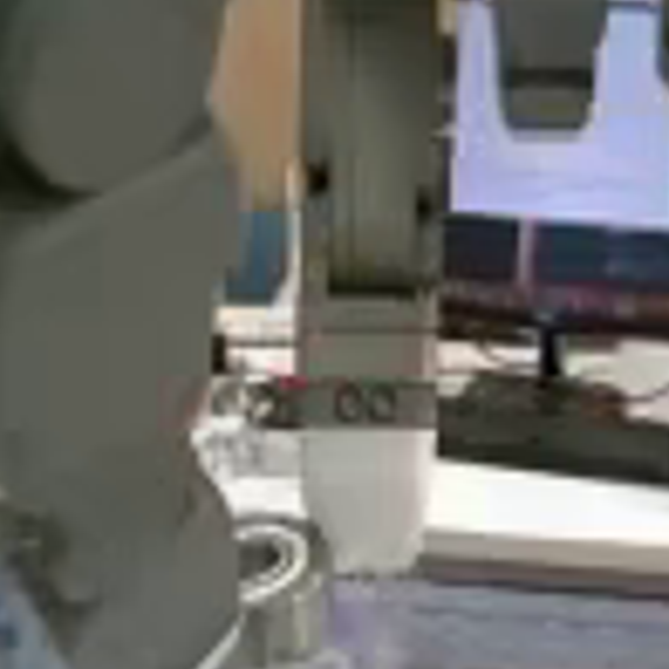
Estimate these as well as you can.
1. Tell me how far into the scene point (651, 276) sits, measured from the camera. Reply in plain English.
The camera is 103.1cm from point (651, 276).
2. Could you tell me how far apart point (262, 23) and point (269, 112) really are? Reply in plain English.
They're about 17.9cm apart.
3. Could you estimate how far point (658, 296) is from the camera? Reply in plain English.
Around 102.8cm.
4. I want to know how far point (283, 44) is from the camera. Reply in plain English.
Estimated at 266.8cm.
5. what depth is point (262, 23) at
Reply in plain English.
267.3cm, roughly.
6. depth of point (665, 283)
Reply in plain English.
Its depth is about 102.6cm.
